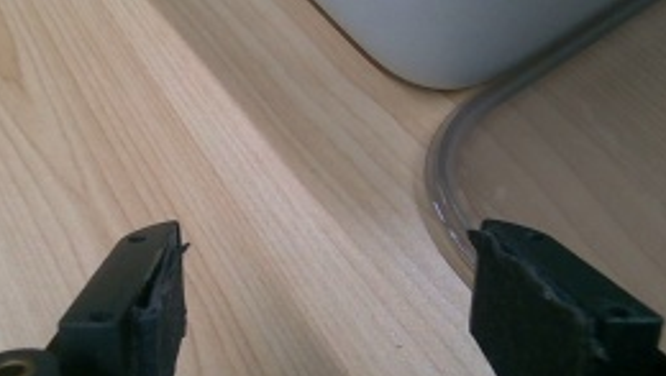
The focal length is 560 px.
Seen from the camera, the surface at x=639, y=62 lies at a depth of 8 inches.
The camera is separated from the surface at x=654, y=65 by 8 inches.
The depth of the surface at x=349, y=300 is 6 inches.
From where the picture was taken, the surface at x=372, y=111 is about 7 inches away.
